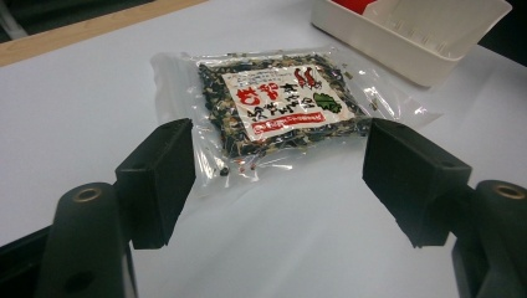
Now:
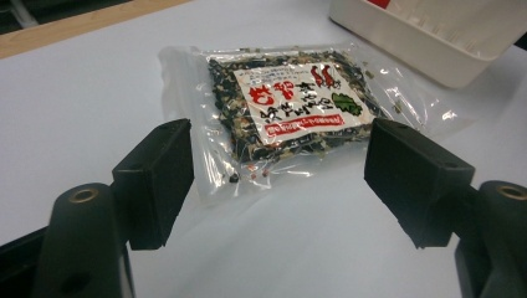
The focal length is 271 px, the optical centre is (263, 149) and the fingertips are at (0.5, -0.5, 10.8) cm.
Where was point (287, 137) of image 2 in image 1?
[273, 133]
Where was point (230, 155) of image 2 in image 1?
[220, 151]
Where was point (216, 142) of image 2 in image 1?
[207, 139]
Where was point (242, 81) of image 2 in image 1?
[230, 83]
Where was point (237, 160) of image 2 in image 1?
[227, 155]
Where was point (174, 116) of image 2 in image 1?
[167, 117]
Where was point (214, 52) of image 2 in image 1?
[203, 57]
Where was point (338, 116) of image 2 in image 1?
[319, 113]
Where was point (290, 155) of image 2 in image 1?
[275, 150]
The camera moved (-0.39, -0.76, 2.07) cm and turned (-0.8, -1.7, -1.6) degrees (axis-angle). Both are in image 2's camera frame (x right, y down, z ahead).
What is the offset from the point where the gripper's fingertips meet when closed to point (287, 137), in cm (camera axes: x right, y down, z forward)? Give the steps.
Same point in image 1: (273, 133)
Lens distortion: small
Corrected for the turn = (273, 133) rotated by (0.8, 1.7, 1.6) degrees = (282, 130)
Parallax in y = 130 − 137 = -7 px, too small to triangulate
Estimated depth ≈ 23.7 cm
Right of the camera = (x − centre x) × depth / focal length = (287 − 263) × 23.7 / 271 = 2.1 cm
Down from the camera = (y − centre y) × depth / focal length = (137 − 149) × 23.7 / 271 = -1.0 cm
From the fingertips = (right, down, depth) − fingertips = (2.1, -1.0, 23.7) − (0.5, -0.5, 10.8) = (1.6, -0.5, 12.9) cm
If I closed now, would that point be between the fingertips? no
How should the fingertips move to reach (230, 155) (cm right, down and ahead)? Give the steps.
Same point in image 1: (220, 151)
Lens distortion: small
Corrected for the turn = (220, 151) rotated by (0.8, 1.7, 1.6) degrees = (228, 146)
Parallax in y = 146 − 155 = -9 px, too small to triangulate
Estimated depth ≈ 22.3 cm
Right of the camera = (x − centre x) × depth / focal length = (230 − 263) × 22.3 / 271 = -2.7 cm
Down from the camera = (y − centre y) × depth / focal length = (155 − 149) × 22.3 / 271 = 0.5 cm
From the fingertips = (right, down, depth) − fingertips = (-2.7, 0.5, 22.3) − (0.5, -0.5, 10.8) = (-3.2, 1.0, 11.5) cm
If I closed now, would that point be between the fingertips? no
